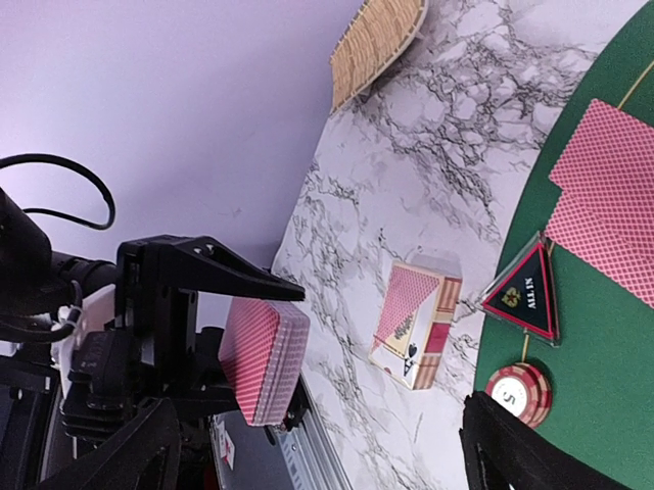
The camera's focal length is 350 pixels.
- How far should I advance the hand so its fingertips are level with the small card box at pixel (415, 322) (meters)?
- 0.141 m
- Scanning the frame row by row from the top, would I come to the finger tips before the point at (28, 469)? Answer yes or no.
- Yes
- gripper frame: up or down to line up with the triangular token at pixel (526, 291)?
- Down
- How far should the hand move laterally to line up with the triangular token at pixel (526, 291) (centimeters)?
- Right: 12.7 cm
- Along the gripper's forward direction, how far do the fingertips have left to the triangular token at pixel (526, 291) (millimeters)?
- 95 mm
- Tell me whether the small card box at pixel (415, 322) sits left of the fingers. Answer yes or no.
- No
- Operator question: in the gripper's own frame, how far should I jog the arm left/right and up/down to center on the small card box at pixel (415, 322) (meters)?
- Right: 0.073 m and down: 0.078 m
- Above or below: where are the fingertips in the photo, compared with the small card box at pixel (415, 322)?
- Below
